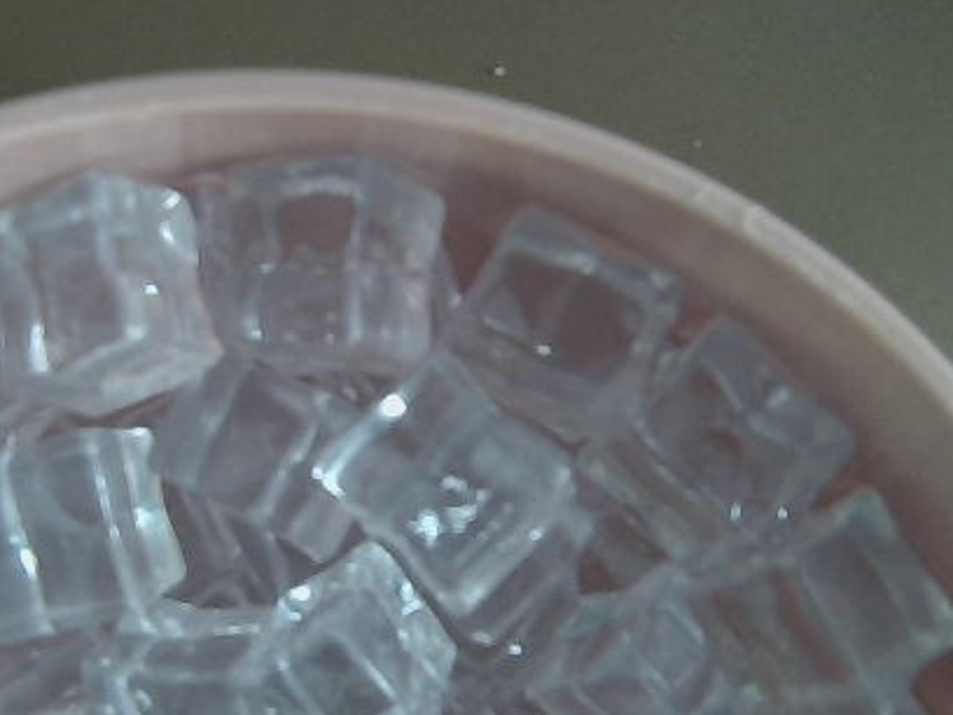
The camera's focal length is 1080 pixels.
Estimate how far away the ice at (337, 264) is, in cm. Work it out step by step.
Physical size ≈ 2.9 cm
Opposite edges: (205, 262), (434, 267)
Apparent size = √((434 - 205)² + (267 - 262)²) = 229 px
Distance = focal length × physical size / apparent size = 1080 × 2.9 / 229 = 13.7 cm
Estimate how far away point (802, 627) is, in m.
0.139
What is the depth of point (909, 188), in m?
0.203
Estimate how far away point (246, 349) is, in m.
0.137
